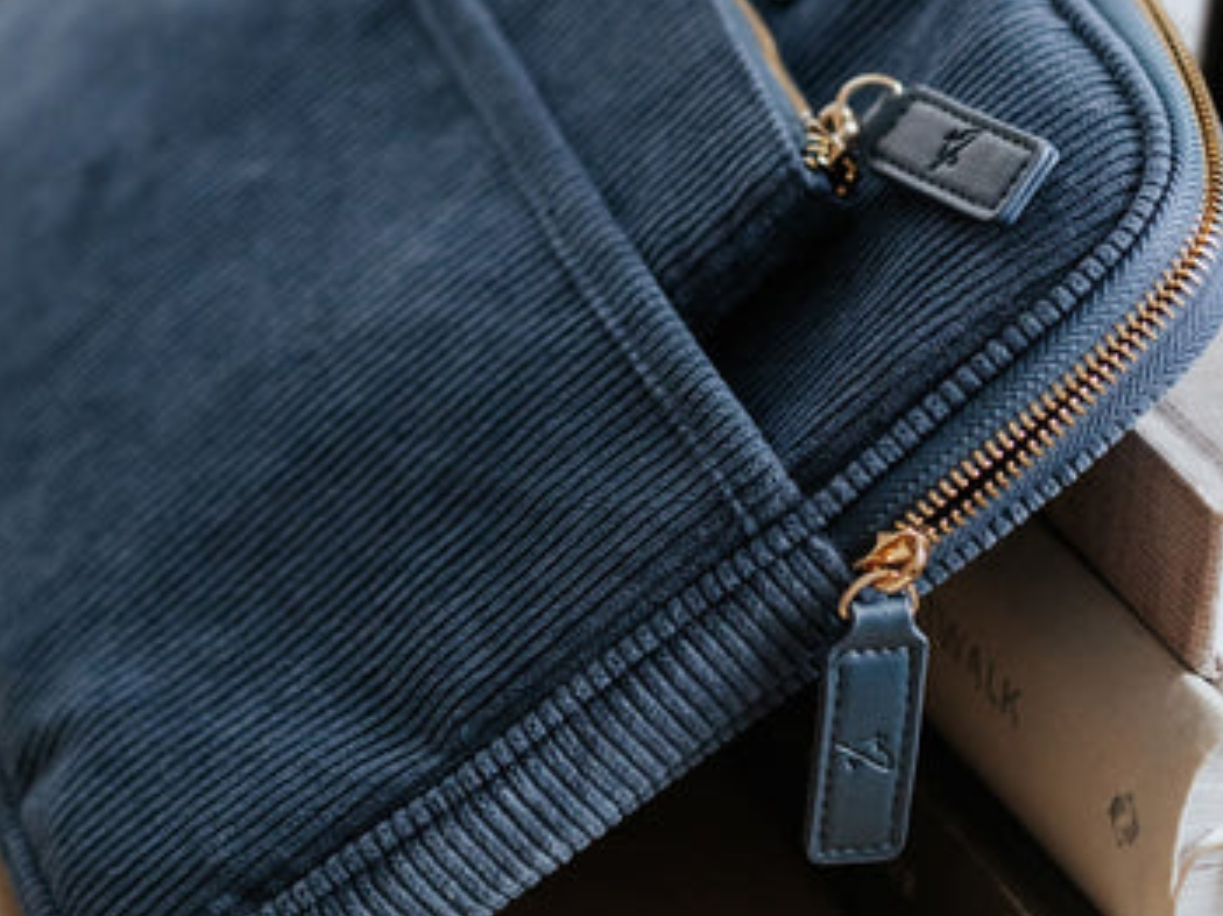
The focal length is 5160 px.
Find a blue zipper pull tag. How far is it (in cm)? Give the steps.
Position in the image: (871, 711)
Edge pixels: (847, 865), (899, 526)
Span in pixels = √((899 − 847)² + (865 − 526)²) = 343 px
Physical span ≈ 6.0 cm
Depth = focal length × physical span ÷ span in pixels = 5160 × 6.0 ÷ 343 = 90.3 cm
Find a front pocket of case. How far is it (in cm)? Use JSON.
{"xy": [291, 417], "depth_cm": 97.0}
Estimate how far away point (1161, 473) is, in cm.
91.3
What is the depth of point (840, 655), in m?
0.90
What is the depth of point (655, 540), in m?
0.92
